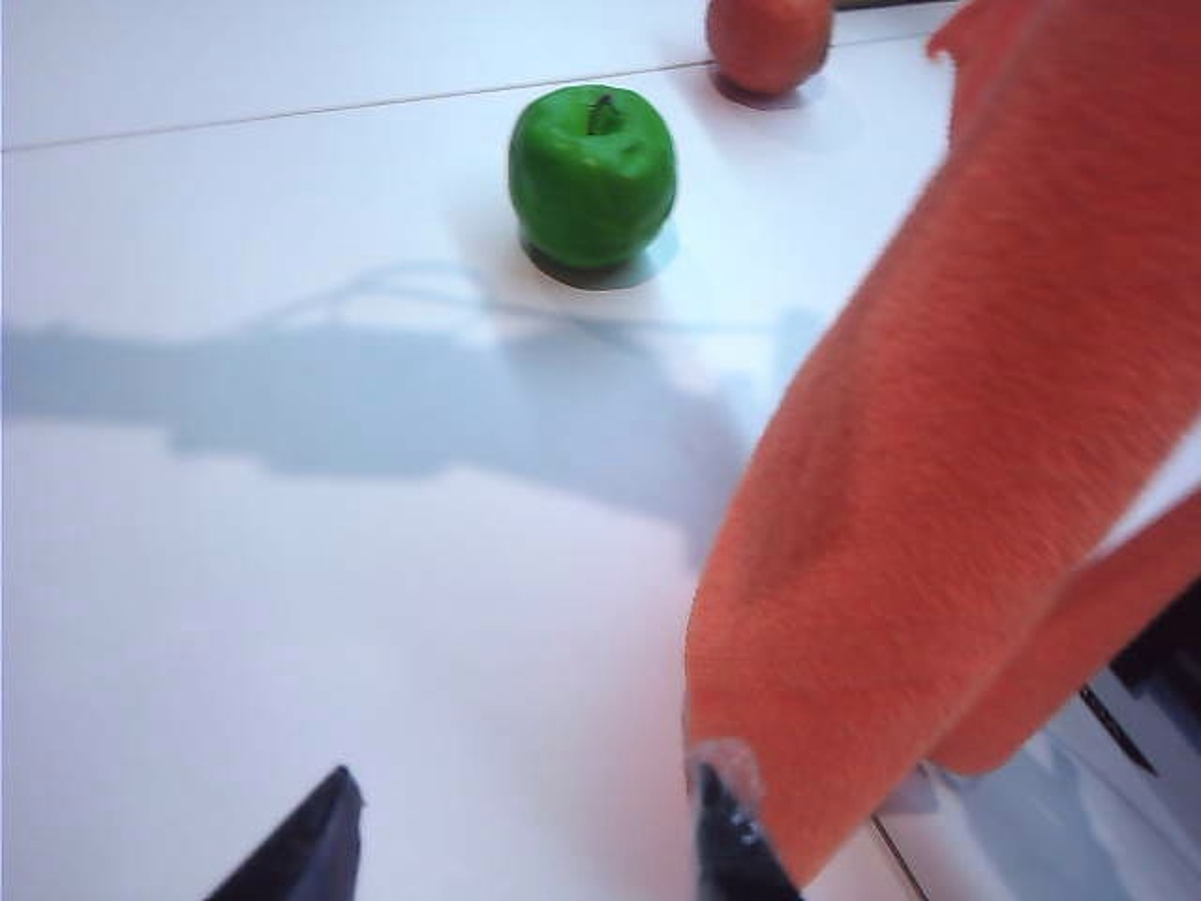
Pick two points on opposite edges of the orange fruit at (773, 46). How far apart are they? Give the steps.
Real size ~ 6.7 cm
Opposite edges: (710, 46), (828, 46)
Size in the image = 828 - 710 = 118 px
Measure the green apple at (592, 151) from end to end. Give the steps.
Real size ~ 8.3 cm
Opposite edges: (592, 85), (592, 267)
Size in the image = 267 - 85 = 182 px
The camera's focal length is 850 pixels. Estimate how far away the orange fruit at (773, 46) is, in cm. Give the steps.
Depth = focal length * real size / size in the image = 850 * 6.7 / 118 = 48.3 cm
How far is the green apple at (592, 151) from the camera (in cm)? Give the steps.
Depth = focal length * real size / size in the image = 850 * 8.3 / 182 = 38.8 cm
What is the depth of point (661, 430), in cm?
37.8
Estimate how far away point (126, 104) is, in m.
0.45
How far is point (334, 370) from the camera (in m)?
0.37
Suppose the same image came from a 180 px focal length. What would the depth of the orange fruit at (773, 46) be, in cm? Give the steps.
Depth = focal length * real size / size in the image = 180 * 6.7 / 118 = 10.2 cm
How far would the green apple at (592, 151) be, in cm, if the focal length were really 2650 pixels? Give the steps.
Depth = focal length * real size / size in the image = 2650 * 8.3 / 182 = 120.9 cm
